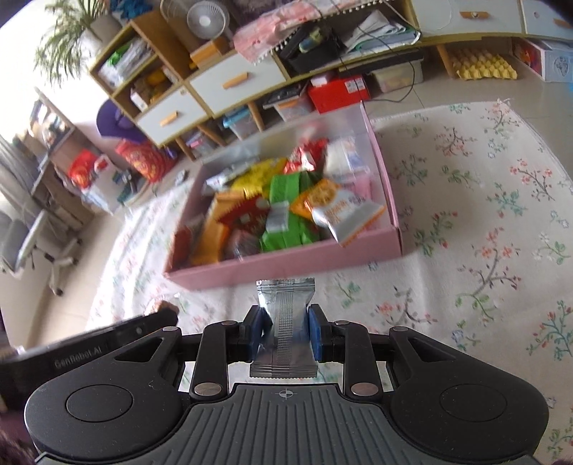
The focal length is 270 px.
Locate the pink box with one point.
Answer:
[287,263]

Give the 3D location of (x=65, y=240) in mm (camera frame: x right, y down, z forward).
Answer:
(-2146, -61, 1934)

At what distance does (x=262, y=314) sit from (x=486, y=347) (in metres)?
0.159

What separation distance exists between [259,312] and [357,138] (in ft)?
0.903

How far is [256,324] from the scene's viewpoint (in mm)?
105

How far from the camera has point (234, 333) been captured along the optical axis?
3.65 inches

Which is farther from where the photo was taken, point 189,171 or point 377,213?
point 189,171

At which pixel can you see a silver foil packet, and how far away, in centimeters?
[285, 315], 12.4 centimeters

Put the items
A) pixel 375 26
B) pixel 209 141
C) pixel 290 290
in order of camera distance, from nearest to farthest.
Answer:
pixel 290 290, pixel 375 26, pixel 209 141

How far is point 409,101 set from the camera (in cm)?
78.4

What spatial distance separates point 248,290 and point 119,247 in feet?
1.261

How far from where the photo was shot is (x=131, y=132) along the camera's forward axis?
3.760 ft

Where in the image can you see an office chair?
(32, 243)

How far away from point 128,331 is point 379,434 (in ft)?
0.496

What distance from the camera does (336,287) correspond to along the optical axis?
22.7 centimetres

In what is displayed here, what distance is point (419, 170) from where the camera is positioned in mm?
247

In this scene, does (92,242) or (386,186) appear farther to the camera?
(92,242)

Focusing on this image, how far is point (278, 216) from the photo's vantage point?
0.238m

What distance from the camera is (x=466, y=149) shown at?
0.231m

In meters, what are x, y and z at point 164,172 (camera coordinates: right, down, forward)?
(-0.711, -0.432, 1.394)
